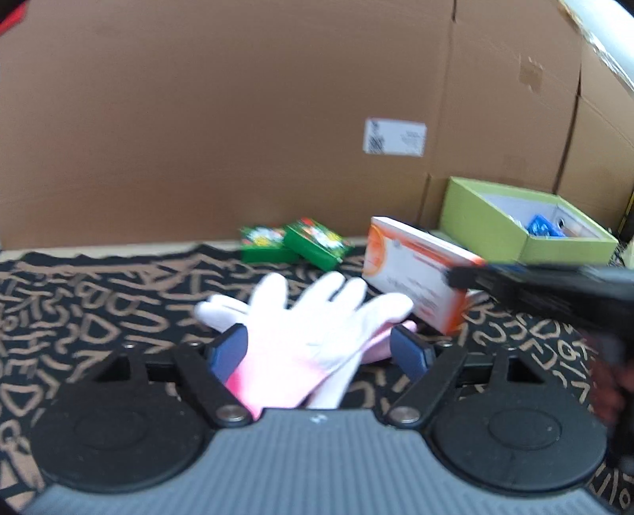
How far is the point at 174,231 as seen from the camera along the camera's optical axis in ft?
1.061

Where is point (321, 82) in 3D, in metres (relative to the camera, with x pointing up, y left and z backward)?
(0.182, -0.005, -0.270)

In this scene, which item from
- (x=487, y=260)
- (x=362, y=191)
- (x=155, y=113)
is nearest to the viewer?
(x=155, y=113)

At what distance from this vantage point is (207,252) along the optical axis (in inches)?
12.06

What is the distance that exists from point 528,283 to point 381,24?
297 mm

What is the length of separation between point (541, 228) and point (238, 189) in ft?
1.323

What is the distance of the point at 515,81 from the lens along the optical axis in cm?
29.5

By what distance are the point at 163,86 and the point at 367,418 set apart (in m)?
0.323

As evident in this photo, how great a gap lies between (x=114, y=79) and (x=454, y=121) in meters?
0.406

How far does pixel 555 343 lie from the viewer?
222mm

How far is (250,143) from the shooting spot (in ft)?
0.957

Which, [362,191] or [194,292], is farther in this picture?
[362,191]

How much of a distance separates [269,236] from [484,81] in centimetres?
34.9

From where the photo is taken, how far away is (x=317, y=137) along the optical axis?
304 mm

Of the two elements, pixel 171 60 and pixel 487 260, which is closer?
pixel 171 60

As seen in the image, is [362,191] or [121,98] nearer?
[121,98]

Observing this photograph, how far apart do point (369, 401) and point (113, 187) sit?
13.34 inches

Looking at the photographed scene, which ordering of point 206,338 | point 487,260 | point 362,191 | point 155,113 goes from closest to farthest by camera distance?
point 206,338
point 155,113
point 487,260
point 362,191

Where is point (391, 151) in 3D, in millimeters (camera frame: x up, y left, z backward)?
(126, -89, -329)

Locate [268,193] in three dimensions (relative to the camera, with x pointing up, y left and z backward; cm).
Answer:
(7.2, 5.5, -32.7)

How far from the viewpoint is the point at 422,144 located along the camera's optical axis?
331 mm

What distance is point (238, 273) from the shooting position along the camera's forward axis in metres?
0.287

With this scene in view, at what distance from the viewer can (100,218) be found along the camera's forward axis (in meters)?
0.288
